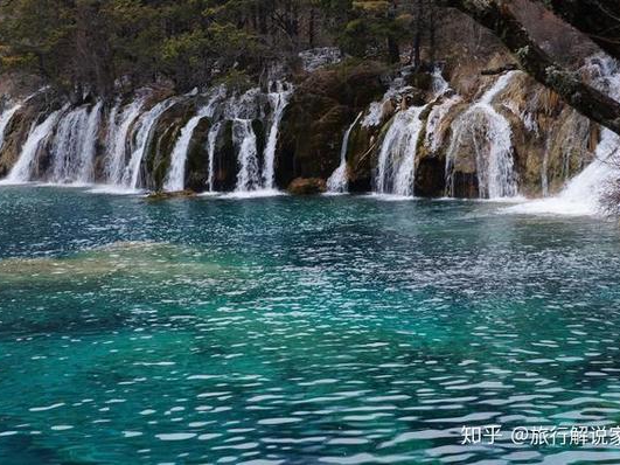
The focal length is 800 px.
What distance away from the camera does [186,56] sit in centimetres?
5767

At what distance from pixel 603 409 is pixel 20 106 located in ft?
233

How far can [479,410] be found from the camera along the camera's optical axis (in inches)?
399

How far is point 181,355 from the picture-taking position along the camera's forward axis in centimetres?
1333

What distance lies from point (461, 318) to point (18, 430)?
8.29 m

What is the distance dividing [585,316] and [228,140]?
35636mm

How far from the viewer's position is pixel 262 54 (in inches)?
2188

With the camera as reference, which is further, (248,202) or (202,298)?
(248,202)

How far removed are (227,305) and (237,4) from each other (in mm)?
42776

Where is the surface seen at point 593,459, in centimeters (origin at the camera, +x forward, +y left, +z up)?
(869, -306, -245)

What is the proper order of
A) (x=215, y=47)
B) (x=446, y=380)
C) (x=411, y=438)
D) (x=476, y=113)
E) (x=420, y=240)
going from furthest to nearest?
1. (x=215, y=47)
2. (x=476, y=113)
3. (x=420, y=240)
4. (x=446, y=380)
5. (x=411, y=438)

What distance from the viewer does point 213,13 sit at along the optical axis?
187ft

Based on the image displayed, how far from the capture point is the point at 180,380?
12.0m

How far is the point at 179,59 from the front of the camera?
5922 centimetres

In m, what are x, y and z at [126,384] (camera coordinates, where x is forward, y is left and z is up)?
(11.84, 2.72, -2.26)

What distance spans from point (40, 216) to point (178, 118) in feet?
56.1

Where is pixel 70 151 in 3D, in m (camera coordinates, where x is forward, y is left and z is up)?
(61.39, 18.44, 6.25)

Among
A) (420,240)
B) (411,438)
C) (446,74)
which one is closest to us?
(411,438)

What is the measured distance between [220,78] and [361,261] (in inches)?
1324

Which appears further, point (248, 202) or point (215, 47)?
point (215, 47)

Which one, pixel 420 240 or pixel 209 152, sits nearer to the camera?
pixel 420 240

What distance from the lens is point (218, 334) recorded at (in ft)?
48.1

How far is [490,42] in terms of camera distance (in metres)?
48.8
